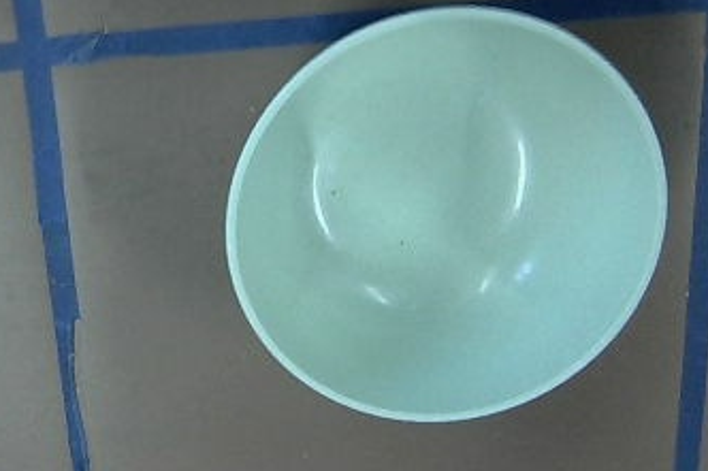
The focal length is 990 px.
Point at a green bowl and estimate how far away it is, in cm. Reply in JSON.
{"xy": [446, 212], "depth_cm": 35.8}
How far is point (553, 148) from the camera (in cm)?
33.4
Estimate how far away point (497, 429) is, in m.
0.389
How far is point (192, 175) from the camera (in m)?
0.356
